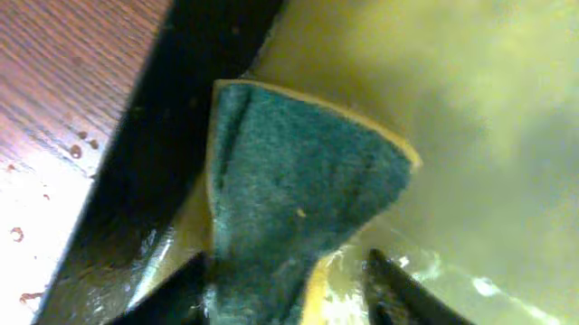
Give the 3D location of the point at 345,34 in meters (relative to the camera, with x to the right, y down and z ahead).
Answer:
(0.016, -0.039, 0.089)

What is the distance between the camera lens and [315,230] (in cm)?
8.3

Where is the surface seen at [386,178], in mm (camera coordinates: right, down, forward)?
(27, 4, 82)

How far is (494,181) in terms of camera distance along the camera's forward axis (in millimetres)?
91

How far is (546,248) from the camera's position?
92 mm

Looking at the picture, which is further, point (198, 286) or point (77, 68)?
point (77, 68)

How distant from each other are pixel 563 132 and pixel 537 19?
34 millimetres

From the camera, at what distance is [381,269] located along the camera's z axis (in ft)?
0.26

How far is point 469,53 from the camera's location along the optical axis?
0.09 meters

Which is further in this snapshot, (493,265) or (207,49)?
(493,265)

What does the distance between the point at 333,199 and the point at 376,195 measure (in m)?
0.01

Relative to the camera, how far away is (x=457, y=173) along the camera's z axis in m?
0.09

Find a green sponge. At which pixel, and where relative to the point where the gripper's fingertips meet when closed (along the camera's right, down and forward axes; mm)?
(299,190), offset (3, -26, -13)

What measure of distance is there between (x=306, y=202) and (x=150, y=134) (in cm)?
4.4

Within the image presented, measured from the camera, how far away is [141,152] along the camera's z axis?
7.1 cm

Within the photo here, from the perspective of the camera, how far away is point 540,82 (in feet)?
0.28

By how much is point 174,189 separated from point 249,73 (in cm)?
4.4
